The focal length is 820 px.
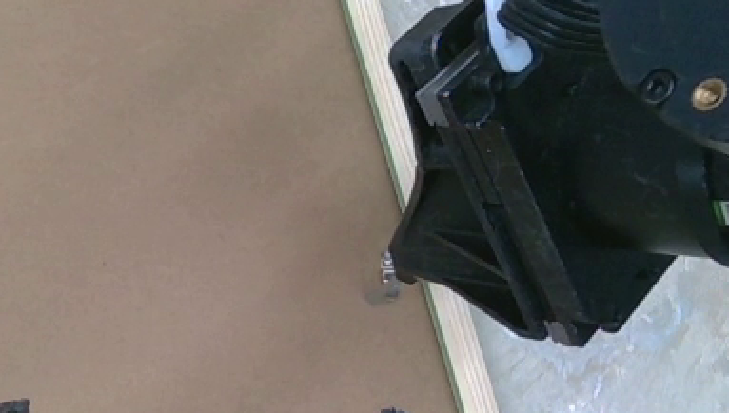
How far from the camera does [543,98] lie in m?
0.203

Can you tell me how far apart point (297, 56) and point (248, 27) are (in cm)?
2.7

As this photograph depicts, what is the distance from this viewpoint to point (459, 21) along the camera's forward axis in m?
0.207

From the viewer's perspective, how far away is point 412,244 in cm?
29.8

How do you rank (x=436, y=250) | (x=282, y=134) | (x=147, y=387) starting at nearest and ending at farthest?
(x=436, y=250) < (x=147, y=387) < (x=282, y=134)

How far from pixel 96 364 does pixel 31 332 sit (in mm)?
33

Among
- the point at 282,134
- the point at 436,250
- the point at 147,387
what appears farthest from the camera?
the point at 282,134

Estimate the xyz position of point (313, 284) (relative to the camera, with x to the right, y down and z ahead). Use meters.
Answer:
(-0.025, 0.036, 0.377)

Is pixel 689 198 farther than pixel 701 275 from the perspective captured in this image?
No

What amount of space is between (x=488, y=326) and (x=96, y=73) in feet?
0.722

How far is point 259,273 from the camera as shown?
0.373 meters

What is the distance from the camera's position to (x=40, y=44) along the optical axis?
0.375m

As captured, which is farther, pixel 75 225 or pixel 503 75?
pixel 75 225

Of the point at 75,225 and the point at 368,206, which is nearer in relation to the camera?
the point at 75,225

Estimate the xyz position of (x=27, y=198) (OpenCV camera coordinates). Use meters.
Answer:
(-0.154, -0.004, 0.360)

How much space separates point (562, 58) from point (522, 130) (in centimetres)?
1.9

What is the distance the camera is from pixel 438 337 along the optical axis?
38.5cm

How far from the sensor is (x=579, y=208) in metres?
0.213

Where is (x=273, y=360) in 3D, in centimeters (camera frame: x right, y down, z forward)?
(-4.2, 7.0, 36.7)

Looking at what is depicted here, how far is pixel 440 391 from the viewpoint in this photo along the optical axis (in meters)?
0.381

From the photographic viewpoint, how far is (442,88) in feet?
0.638

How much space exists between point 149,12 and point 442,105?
0.774 feet
